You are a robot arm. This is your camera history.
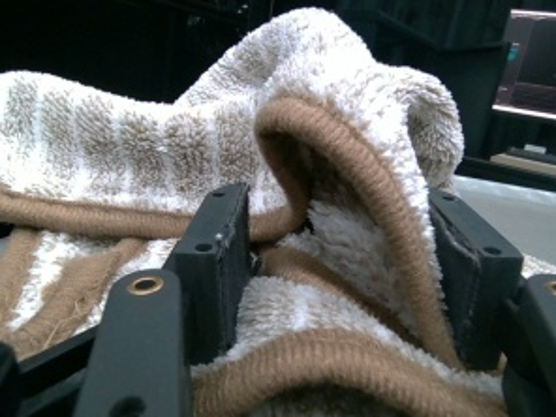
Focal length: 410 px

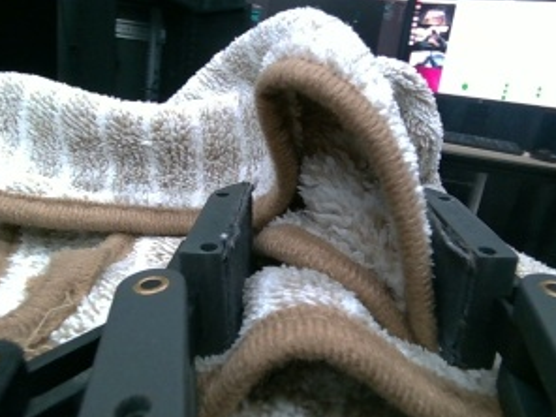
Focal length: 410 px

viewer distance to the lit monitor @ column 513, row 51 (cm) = 133
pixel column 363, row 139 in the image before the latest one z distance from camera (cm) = 9
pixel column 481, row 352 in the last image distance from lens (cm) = 8
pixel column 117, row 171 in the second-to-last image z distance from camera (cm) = 18
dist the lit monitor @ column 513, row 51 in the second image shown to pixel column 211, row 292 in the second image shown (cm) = 159
